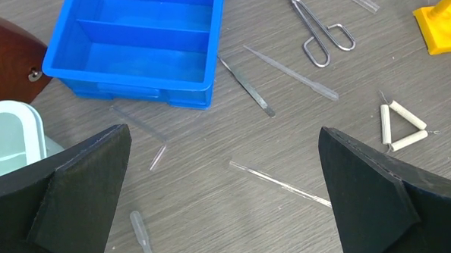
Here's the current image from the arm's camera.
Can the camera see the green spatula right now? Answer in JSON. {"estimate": false}
